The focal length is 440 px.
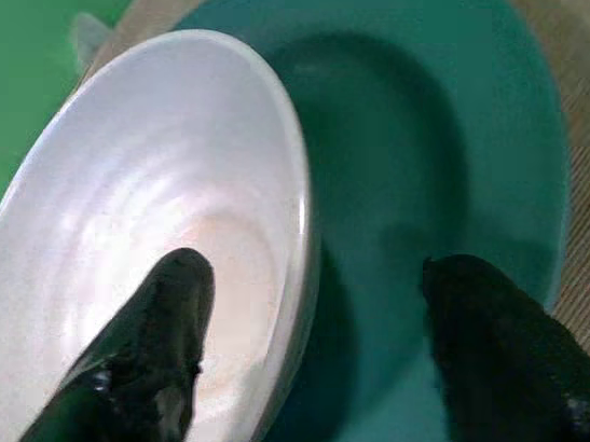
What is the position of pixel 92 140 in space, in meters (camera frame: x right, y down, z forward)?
(-0.081, -0.032, 0.174)

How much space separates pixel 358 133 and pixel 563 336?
90 millimetres

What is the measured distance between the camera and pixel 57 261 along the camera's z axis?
180 millimetres

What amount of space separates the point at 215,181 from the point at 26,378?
0.347 feet

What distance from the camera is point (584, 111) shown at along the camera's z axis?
11.8 centimetres

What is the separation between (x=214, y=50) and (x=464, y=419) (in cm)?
11.8

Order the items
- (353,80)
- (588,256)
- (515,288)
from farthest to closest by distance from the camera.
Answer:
1. (353,80)
2. (588,256)
3. (515,288)

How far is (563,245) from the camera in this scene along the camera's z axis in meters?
0.11

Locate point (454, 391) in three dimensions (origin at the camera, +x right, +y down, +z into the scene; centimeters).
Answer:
(3.1, 3.3, 8.5)

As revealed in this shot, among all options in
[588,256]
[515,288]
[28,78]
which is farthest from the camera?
[28,78]

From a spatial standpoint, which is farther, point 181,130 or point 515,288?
point 181,130

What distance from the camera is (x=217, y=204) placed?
0.17m

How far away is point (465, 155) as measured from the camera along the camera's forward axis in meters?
0.12

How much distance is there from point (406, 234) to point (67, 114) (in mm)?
136

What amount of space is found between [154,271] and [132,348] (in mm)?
24

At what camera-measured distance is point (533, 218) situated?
11.0cm

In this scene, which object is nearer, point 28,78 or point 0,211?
point 0,211

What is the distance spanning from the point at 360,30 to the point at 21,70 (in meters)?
0.27

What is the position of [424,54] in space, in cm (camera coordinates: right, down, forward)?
(4.0, -5.1, 13.6)

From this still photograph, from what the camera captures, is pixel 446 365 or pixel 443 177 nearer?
pixel 446 365

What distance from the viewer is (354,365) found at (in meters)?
0.12

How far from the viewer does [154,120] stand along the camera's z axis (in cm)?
16.9

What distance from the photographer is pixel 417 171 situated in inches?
5.00
